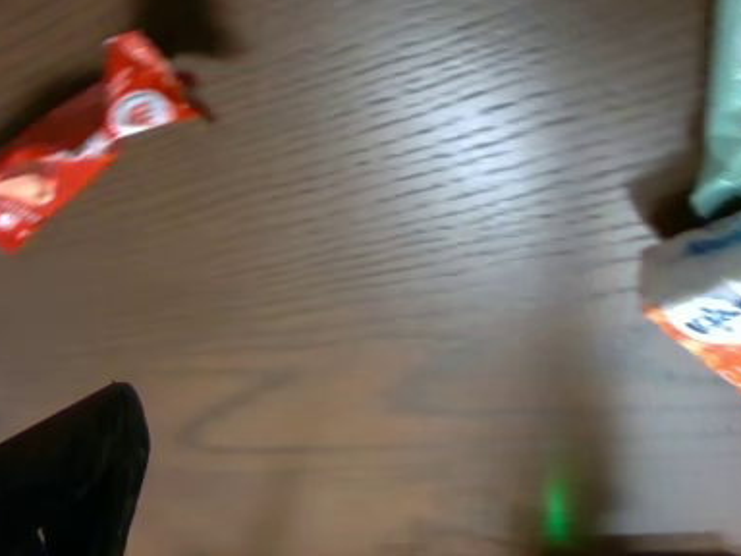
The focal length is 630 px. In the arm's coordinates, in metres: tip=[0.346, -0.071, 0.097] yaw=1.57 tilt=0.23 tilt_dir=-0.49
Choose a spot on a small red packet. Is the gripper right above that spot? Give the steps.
Small red packet: at (35, 176)
Going straight down, the gripper lands at: (495, 104)
Error right in the image ≈ -0.154 m
Error up in the image ≈ -0.032 m
Image right, in the arm's axes = (cos(yaw), sin(yaw)) = (cos(1.57), sin(1.57)) = (0.001, 1.000)
Image up, in the arm's axes = (-sin(yaw), cos(yaw)) = (-1.000, 0.001)
Move = error right · image right + error up · image up = -0.154 · (0.001, 1.000) + (-0.032) · (-1.000, 0.001) = (0.032, -0.154) m
Target = tip + move = (0.346, -0.071) + (0.032, -0.154) = (0.378, -0.225) m
Distance to move = √(0.032² + (-0.154)²) = 0.157 m
Lined up (within 0.02 m)? 0.157 ≥ 0.02, so no
